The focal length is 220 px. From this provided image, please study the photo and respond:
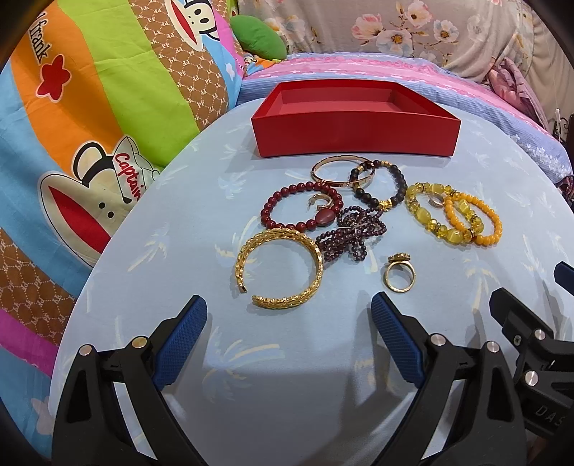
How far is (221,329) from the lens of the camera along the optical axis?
120mm

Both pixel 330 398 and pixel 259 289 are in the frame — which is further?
pixel 259 289

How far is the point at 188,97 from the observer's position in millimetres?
320

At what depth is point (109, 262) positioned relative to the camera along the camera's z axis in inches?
6.59

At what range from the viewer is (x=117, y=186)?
0.247m

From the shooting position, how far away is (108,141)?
0.224 meters

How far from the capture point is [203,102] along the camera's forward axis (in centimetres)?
35.4

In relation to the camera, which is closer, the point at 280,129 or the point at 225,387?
the point at 225,387

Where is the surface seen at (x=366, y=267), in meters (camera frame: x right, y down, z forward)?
(0.052, 0.022, 0.136)

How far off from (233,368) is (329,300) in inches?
2.70

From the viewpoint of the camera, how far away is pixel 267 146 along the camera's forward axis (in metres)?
0.232

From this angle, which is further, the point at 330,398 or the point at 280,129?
the point at 280,129

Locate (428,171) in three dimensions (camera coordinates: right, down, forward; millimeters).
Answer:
(152, -66, 195)

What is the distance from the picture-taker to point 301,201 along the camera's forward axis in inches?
7.37

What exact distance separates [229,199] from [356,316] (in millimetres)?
150

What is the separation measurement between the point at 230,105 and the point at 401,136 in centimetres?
41.9

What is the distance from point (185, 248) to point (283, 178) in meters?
0.113

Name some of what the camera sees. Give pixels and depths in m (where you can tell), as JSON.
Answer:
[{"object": "round table", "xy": [179, 222], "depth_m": 0.189}, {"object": "shallow red cardboard tray", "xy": [354, 138], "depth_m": 0.213}, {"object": "woven gold cuff", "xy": [282, 266], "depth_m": 0.146}, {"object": "striped cartoon-monkey blanket", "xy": [89, 118]}, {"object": "gold ring", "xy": [398, 275]}]
